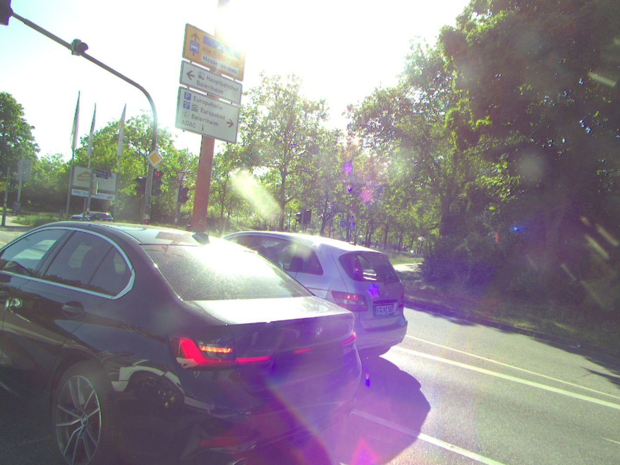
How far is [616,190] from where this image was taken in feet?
42.7

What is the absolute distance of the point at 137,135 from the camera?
138 feet

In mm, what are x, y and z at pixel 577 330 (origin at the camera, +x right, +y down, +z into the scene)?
(6888, 2403, 10467)

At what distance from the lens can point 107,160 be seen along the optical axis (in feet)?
202

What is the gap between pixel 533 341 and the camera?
9459 mm

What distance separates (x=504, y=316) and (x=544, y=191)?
13.4 ft

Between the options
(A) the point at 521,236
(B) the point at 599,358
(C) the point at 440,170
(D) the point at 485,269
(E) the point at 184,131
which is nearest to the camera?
(B) the point at 599,358

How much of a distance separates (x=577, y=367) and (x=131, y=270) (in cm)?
760

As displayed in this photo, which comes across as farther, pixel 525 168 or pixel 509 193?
pixel 509 193

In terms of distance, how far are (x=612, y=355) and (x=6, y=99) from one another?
230 ft

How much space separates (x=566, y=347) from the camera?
9222 millimetres

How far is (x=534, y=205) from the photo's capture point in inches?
480

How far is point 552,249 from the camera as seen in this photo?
12.6 metres

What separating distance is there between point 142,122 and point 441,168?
88.9 feet

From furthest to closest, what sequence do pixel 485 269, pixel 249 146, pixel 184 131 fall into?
pixel 249 146 > pixel 485 269 > pixel 184 131

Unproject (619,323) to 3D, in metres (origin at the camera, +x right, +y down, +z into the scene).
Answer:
(8.36, 2.36, 10.88)

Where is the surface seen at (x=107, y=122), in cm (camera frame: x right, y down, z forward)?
(-1777, -931, 4086)

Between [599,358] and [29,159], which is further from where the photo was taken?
[29,159]

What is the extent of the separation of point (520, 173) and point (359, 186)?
62.3 feet

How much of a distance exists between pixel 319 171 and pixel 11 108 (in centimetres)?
4428

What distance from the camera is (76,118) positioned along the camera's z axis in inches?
1394

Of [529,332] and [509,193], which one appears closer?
[529,332]

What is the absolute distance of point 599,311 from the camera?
36.9ft
